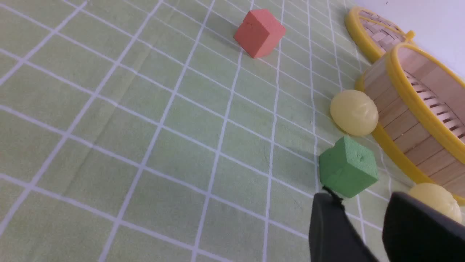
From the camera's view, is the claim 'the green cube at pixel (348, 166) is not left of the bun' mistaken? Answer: yes
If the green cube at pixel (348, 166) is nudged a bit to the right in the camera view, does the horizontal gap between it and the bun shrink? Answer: yes
